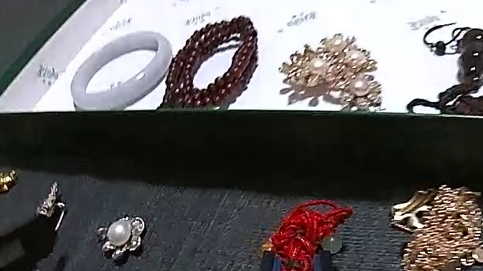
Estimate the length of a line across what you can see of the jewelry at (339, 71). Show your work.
Physical size ≈ 4.5 cm
Endpoints: (280, 71), (373, 71)
Apparent size = 373 − 280 = 93 px
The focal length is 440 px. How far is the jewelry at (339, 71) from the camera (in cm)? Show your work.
Distance from the camera = focal length × physical size ÷ apparent size = 440 × 4.5 ÷ 93 = 21.3 cm
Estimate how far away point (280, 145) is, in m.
0.164
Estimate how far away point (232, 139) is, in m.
0.167
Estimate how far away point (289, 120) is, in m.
0.152
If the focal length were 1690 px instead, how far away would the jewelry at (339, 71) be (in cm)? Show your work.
Distance from the camera = focal length × physical size ÷ apparent size = 1690 × 4.5 ÷ 93 = 81.8 cm
